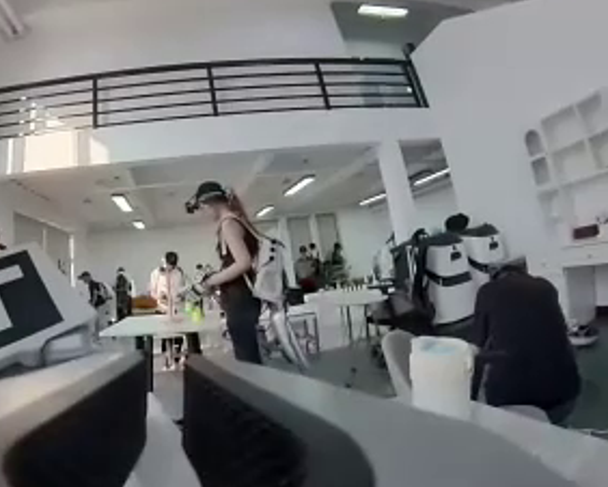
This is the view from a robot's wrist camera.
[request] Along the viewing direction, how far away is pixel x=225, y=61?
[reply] About 3.76 meters.
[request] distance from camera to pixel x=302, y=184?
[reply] Its depth is about 5.68 meters.
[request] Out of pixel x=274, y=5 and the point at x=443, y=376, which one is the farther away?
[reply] Pixel x=274, y=5 is farther.
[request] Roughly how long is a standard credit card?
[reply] A standard credit card is about 8.6 centimetres long.
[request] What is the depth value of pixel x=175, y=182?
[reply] Roughly 4.66 meters.
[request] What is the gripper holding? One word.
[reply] Nothing
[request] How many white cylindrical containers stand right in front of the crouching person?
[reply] There is one.
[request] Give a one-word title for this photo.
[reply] Workshop
